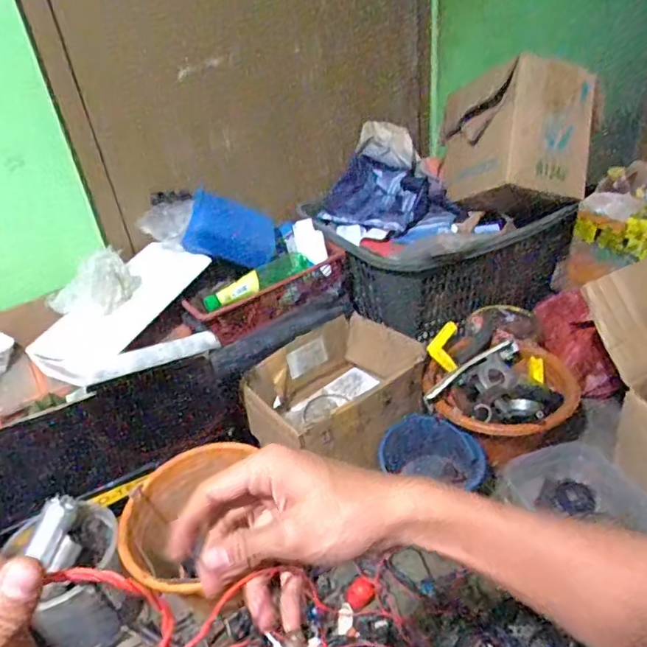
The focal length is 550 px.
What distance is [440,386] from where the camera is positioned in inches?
38.49

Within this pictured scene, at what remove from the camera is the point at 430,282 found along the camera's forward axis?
111.3cm

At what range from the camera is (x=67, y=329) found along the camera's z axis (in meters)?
0.969

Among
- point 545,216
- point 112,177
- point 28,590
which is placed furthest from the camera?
point 545,216

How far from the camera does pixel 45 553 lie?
793mm

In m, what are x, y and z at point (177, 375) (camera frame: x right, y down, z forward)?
(-0.266, 0.095, 1.003)

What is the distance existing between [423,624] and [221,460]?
397 mm

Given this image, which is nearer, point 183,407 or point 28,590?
point 28,590

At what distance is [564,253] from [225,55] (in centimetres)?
84.7

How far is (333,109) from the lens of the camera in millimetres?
1287

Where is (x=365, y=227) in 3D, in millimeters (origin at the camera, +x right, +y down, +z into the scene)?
(92, -214, 1218)

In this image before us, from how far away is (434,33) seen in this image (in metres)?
1.339

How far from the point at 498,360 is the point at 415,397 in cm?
17.2

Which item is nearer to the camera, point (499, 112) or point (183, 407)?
point (183, 407)

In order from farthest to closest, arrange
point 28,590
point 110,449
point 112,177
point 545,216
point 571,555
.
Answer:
1. point 545,216
2. point 112,177
3. point 110,449
4. point 571,555
5. point 28,590

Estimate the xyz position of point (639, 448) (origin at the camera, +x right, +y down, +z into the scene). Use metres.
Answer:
(0.531, 0.209, 0.920)

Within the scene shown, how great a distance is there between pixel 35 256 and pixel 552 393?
3.220 feet

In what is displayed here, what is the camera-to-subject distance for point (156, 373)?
0.990 meters

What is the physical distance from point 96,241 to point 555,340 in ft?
3.300

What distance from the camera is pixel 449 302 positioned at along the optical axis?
3.737ft

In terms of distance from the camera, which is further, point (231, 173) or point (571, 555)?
point (231, 173)

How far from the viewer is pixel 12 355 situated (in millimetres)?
1017

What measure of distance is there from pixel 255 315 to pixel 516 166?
64.0cm
